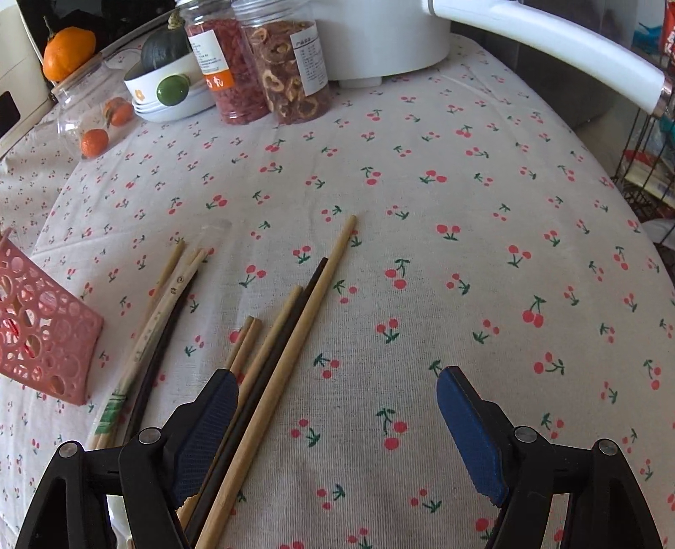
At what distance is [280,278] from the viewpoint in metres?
0.169

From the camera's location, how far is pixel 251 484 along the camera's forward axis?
0.116 metres

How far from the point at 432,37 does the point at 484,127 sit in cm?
11.3

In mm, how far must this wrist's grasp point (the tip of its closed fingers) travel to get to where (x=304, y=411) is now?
26

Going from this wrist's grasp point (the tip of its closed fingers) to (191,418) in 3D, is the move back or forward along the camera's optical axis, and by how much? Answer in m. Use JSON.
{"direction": "back", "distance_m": 0.048}

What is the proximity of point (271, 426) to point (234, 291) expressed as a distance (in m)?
0.078

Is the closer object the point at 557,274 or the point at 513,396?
the point at 513,396

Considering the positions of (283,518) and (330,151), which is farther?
(330,151)

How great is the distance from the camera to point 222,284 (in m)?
0.172

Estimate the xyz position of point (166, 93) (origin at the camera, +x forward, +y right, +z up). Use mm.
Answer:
(210, -155, 171)

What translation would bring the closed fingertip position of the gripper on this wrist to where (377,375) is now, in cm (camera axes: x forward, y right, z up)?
(0.6, 1.6, -0.4)

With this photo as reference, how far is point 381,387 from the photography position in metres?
0.132

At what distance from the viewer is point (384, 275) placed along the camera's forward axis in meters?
0.160

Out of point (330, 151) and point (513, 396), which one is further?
point (330, 151)

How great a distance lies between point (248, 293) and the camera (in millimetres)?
167

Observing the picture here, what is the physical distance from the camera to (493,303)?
0.143 metres

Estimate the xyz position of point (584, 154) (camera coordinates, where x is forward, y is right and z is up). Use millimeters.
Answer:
(187, 209, 110)

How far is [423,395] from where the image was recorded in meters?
0.127

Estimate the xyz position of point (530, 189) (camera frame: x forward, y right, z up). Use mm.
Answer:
(175, 129, 63)

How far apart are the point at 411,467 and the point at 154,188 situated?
10.95 inches

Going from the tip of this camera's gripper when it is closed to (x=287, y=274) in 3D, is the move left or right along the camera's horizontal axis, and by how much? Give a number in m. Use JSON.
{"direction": "left", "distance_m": 0.029}

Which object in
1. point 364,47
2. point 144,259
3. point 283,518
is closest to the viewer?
point 283,518

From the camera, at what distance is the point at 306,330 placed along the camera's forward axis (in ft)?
0.492

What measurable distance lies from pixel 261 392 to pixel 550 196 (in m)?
0.212

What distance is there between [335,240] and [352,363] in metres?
0.072

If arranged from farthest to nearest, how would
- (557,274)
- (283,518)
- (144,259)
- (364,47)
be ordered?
(364,47)
(144,259)
(557,274)
(283,518)

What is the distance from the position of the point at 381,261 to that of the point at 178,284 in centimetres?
11.7
